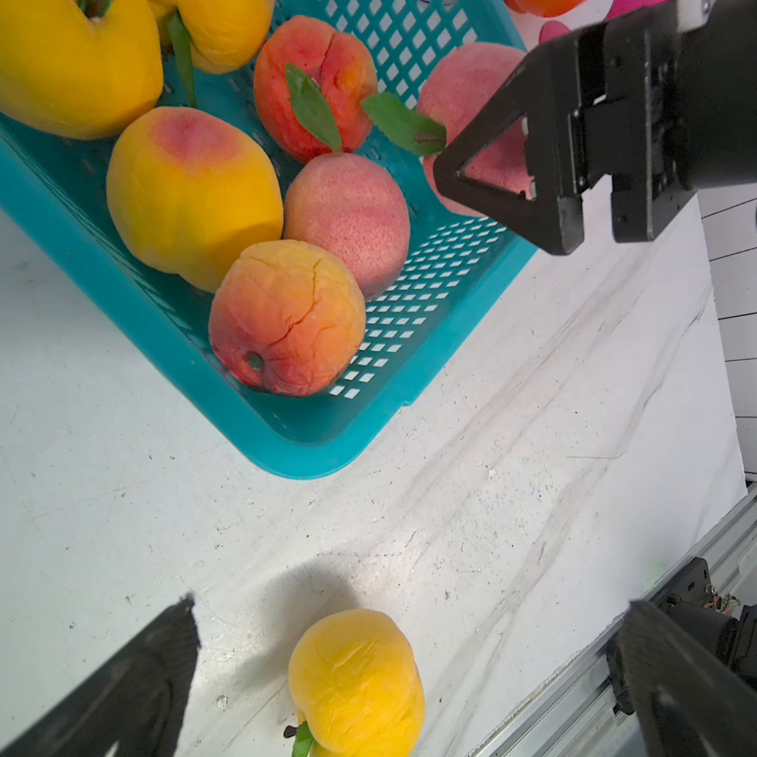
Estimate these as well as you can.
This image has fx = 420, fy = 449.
Along the gripper's pointing direction, would the pink peach seen at 462,86 lie beyond a 16 inches advance? Reply YES or NO.
NO
Relative to the gripper, how far over to the left or right is the pink peach seen at 462,86?
1.3 inches to the right
